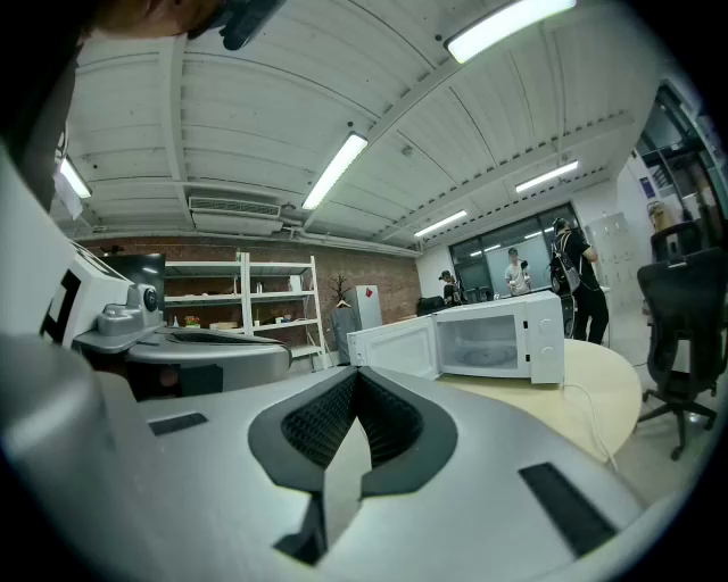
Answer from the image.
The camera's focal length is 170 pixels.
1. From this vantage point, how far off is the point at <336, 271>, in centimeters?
Roughly 357.2 centimeters.
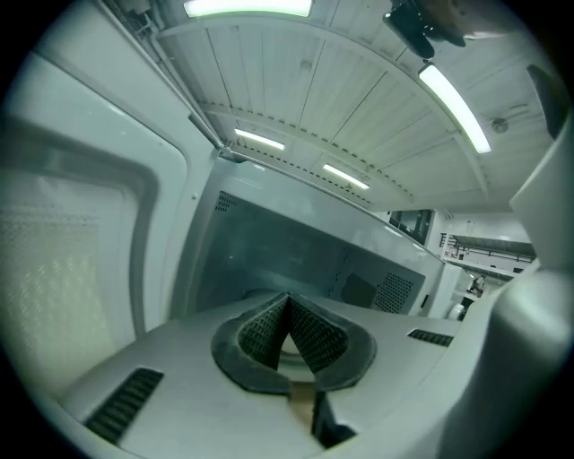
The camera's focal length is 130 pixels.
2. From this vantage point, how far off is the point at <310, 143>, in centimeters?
Roughly 246.5 centimeters.
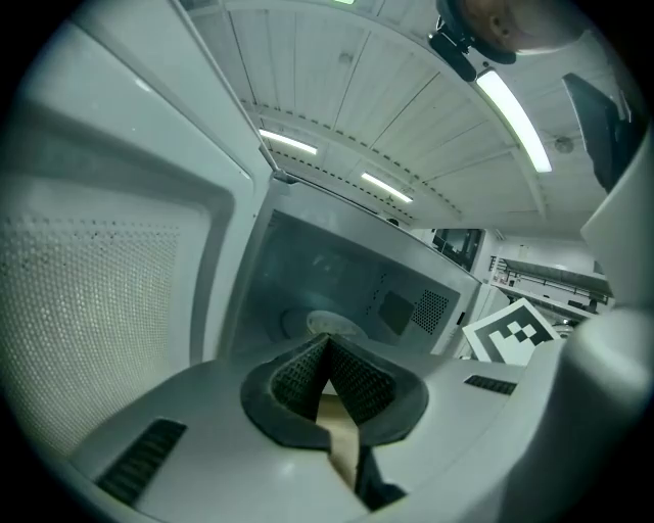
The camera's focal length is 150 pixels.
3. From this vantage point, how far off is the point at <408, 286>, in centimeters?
Roughly 31.0 centimeters.
